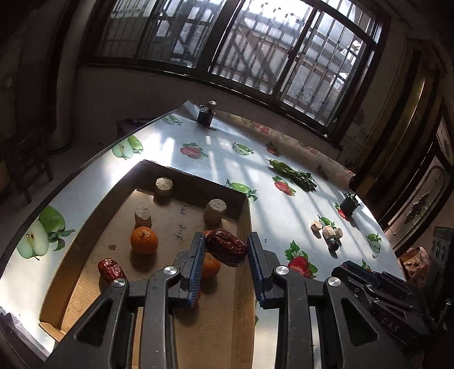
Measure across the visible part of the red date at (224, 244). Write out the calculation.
Physical size ≈ 2.2 cm
Opposite edges: (215, 258), (233, 234)
Apparent size = √((233 - 215)² + (258 - 234)²) = 30 px
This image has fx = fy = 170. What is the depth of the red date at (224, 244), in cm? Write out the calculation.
Distance from the camera = focal length × physical size / apparent size = 170 × 2.2 / 30 = 12.5 cm
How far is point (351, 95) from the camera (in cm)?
105.6
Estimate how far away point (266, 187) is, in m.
0.43
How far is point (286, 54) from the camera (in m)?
1.02
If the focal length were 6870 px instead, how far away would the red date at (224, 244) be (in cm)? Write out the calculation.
Distance from the camera = focal length × physical size / apparent size = 6870 × 2.2 / 30 = 503.8 cm
